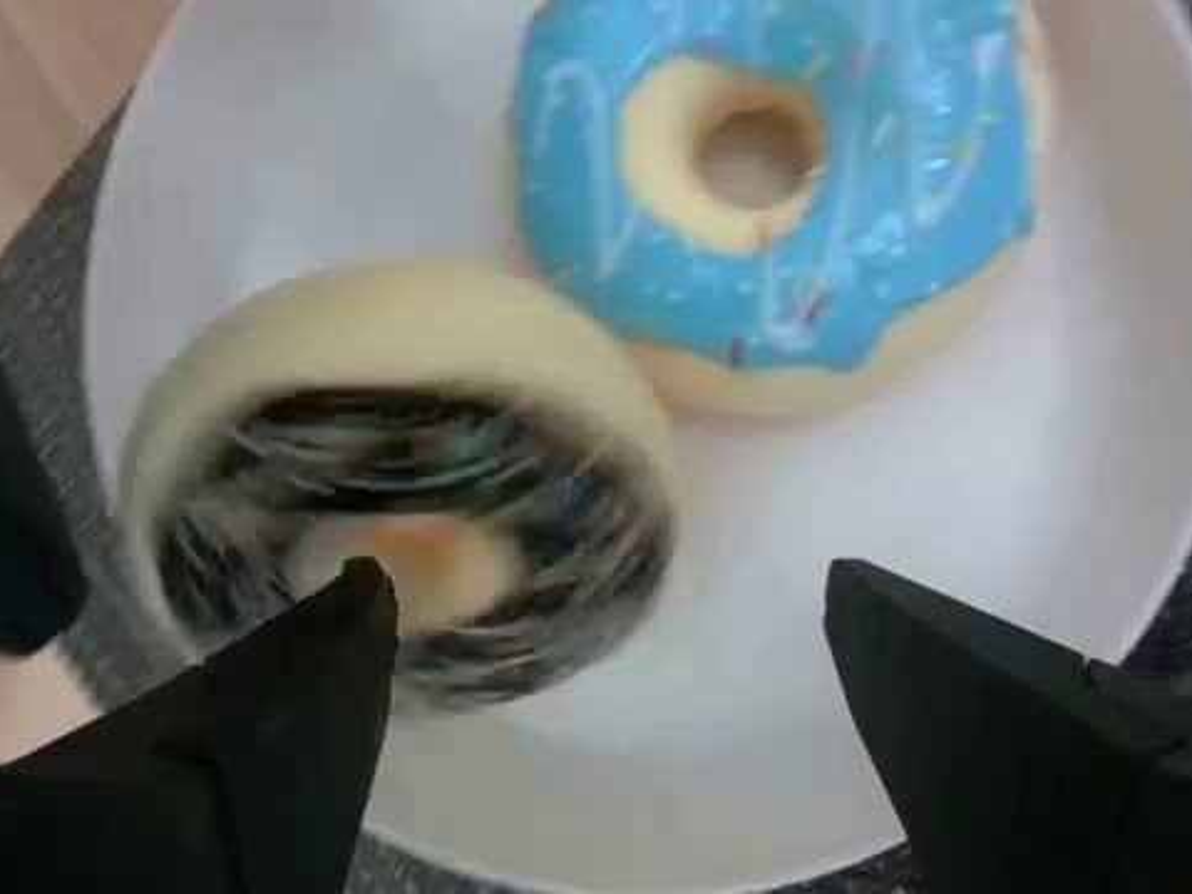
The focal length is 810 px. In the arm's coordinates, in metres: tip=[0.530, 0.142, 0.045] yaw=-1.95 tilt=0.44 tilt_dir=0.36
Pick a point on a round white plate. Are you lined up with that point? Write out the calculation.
Round white plate: at (1083, 497)
Where the gripper would land: (628, 578)
Gap right in the image ≈ 0.066 m
Gap up in the image ≈ 0.011 m
Image right, in the arm's axes = (cos(yaw), sin(yaw)) = (cos(-1.95), sin(-1.95)) = (-0.370, -0.929)
Image up, in the arm's axes = (-sin(yaw), cos(yaw)) = (0.929, -0.370)
Move = gap right × image right + gap up × image up = 0.066 × (-0.370, -0.929) + 0.011 × (0.929, -0.370) = (-0.014, -0.065) m
Goal = tip + move = (0.530, 0.142) + (-0.014, -0.065) = (0.516, 0.077) m
Distance to move = √((-0.014)² + (-0.065)²) = 0.066 m
Lined up (within 0.02 m)? 0.066 ≥ 0.02, so no
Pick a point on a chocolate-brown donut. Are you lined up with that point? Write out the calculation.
Chocolate-brown donut: at (401, 507)
Where the gripper would land: (628, 578)
Gap right in the image ≈ -0.025 m
Gap up in the image ≈ 0.012 m
Image right, in the arm's axes = (cos(yaw), sin(yaw)) = (cos(-1.95), sin(-1.95)) = (-0.370, -0.929)
Image up, in the arm's axes = (-sin(yaw), cos(yaw)) = (0.929, -0.370)
Move = gap right × image right + gap up × image up = -0.025 × (-0.370, -0.929) + 0.012 × (0.929, -0.370) = (0.020, 0.019) m
Goal = tip + move = (0.530, 0.142) + (0.020, 0.019) = (0.550, 0.161) m
Distance to move = √(0.020² + 0.019²) = 0.028 m
Lined up (within 0.02 m)? 0.028 ≥ 0.02, so no
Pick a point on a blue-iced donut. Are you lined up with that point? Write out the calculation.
Blue-iced donut: at (771, 185)
Where the gripper would land: (628, 578)
Gap right in the image ≈ 0.019 m
Gap up in the image ≈ 0.058 m
Image right, in the arm's axes = (cos(yaw), sin(yaw)) = (cos(-1.95), sin(-1.95)) = (-0.370, -0.929)
Image up, in the arm's axes = (-sin(yaw), cos(yaw)) = (0.929, -0.370)
Move = gap right × image right + gap up × image up = 0.019 × (-0.370, -0.929) + 0.058 × (0.929, -0.370) = (0.047, -0.039) m
Goal = tip + move = (0.530, 0.142) + (0.047, -0.039) = (0.577, 0.103) m
Distance to move = √(0.047² + (-0.039)²) = 0.061 m
Lined up (within 0.02 m)? 0.061 ≥ 0.02, so no
